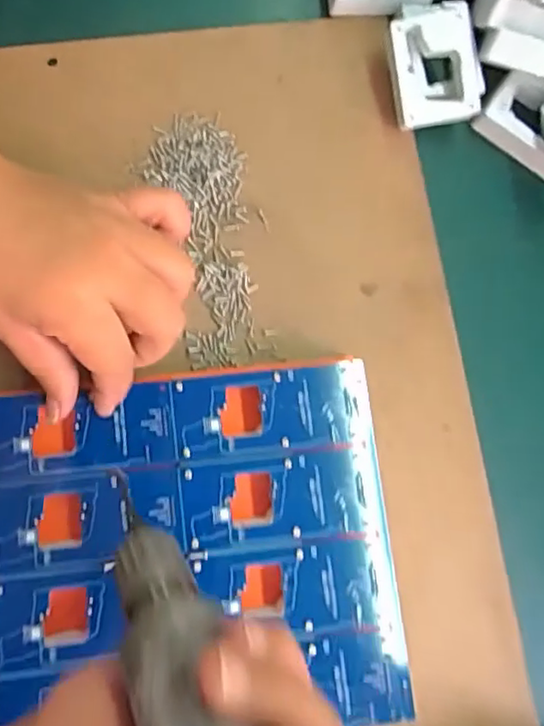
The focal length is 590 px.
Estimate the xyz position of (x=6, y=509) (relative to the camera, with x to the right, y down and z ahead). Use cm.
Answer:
(-12.3, 6.6, 26.7)

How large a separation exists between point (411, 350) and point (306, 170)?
0.366ft

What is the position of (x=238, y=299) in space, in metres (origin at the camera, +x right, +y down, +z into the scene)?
(-0.019, -0.035, 0.313)

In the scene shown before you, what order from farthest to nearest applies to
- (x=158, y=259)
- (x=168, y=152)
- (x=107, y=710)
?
(x=168, y=152), (x=158, y=259), (x=107, y=710)

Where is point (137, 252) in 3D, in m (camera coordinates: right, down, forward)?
(-0.057, -0.048, 0.240)

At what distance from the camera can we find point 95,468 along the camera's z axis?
0.909ft

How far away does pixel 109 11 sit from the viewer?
323 millimetres

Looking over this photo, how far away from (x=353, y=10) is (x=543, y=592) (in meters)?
0.35

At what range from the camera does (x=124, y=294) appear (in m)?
0.23

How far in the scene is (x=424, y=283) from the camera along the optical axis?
33.8 centimetres

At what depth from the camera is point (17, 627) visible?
26.7cm

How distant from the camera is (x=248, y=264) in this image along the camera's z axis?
0.32 m

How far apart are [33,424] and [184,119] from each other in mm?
179

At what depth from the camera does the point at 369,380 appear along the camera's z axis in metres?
0.33

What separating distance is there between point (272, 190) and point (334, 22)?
10.7cm

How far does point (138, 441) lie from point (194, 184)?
0.14 meters

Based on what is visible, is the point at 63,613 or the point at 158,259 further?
the point at 63,613

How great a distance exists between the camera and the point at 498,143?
34.8 centimetres

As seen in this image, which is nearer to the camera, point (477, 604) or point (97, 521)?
point (97, 521)

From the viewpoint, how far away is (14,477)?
268 millimetres

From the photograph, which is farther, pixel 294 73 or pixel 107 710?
pixel 294 73

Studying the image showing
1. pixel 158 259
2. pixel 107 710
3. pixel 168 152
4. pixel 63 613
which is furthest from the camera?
pixel 168 152

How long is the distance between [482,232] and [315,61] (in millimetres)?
141
